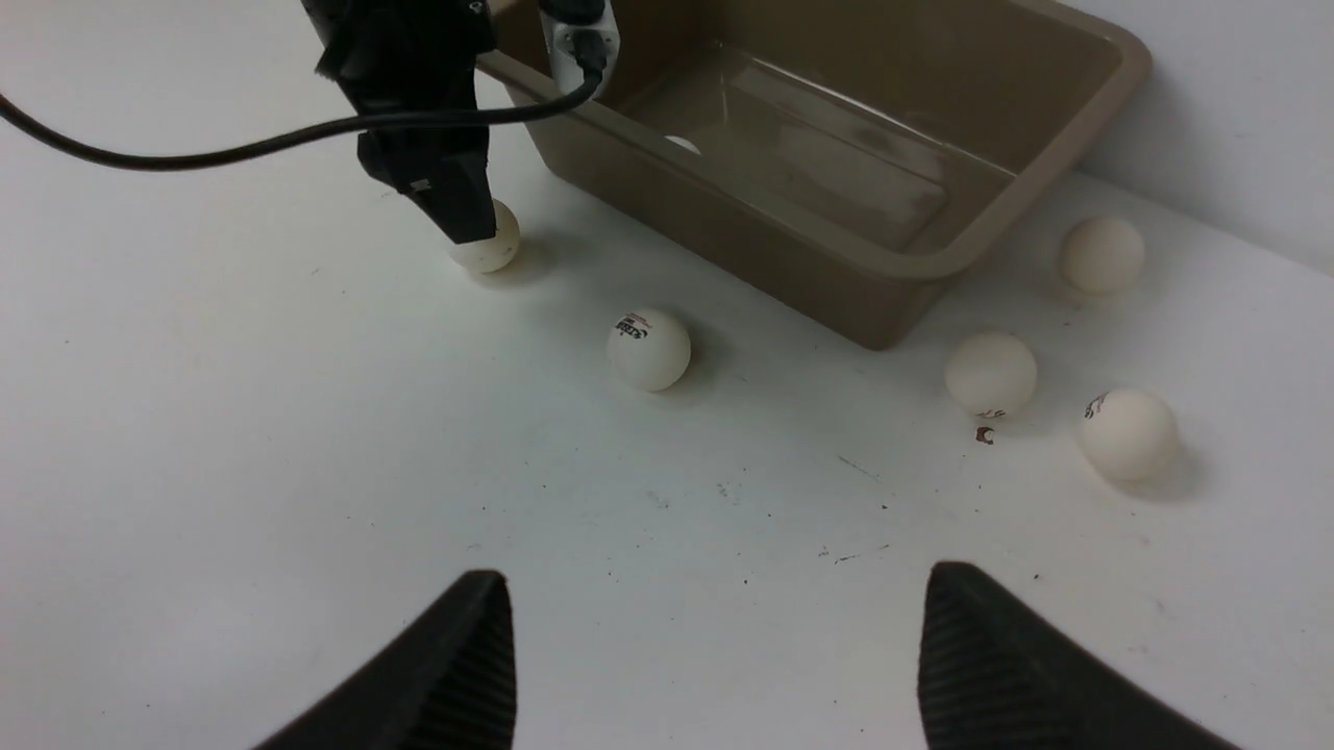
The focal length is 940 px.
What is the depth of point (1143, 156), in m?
0.54
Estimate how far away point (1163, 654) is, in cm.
37.9
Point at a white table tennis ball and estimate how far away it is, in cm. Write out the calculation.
Location: (650, 340)
Edges: (620, 319), (679, 378)
Span in the image = √((679 - 620)² + (378 - 319)²) = 83 px
Physical span ≈ 3.9 cm
Distance from the camera = focal length · physical span / span in the image = 940 · 3.9 / 83 = 44.2 cm
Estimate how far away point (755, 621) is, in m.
0.39
